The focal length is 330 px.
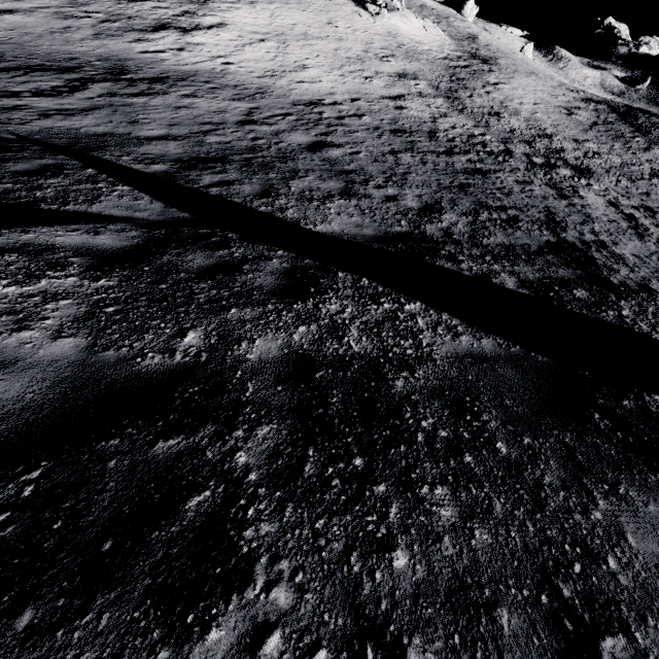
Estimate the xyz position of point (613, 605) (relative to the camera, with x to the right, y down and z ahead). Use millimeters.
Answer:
(1348, 1313, 1565)

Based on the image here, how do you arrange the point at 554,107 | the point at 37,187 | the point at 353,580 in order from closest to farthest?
the point at 353,580 → the point at 37,187 → the point at 554,107

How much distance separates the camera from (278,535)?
5.21 ft

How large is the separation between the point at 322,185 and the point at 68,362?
7267 millimetres

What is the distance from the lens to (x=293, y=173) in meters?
8.73

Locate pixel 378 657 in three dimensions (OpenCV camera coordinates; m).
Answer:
(0.19, 1.25, 1.26)

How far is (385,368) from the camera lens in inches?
122

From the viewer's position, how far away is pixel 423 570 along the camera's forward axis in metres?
1.56

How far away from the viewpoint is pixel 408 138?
14.5 m

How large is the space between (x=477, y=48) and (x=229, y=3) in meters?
31.2

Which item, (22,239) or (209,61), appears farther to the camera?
(209,61)

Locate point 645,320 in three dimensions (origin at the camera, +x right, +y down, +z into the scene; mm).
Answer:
(5204, -144, 5434)

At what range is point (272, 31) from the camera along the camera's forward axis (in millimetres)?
22875

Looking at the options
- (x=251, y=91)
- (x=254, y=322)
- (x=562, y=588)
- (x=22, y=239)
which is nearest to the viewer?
(x=562, y=588)

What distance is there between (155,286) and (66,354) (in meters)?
1.29

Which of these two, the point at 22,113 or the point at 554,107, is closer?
the point at 22,113

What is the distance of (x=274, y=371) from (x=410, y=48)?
1476 inches

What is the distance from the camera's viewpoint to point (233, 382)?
253 centimetres

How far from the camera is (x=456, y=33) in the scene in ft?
143

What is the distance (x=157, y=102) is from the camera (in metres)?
12.4

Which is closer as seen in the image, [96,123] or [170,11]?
[96,123]

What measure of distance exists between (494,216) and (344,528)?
935cm

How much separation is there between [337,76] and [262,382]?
23.7m
